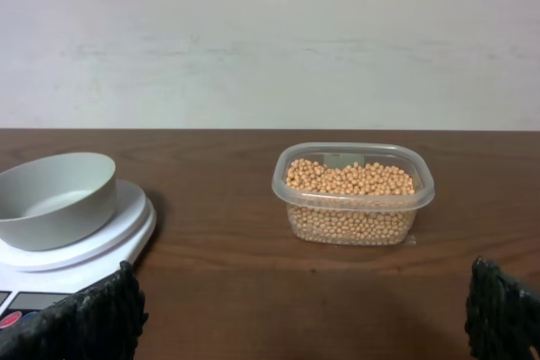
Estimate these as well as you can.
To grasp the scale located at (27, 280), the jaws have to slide left.
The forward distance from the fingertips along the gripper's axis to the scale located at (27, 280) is 6.0 inches.
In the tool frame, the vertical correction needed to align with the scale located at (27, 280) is 5.1 inches down.
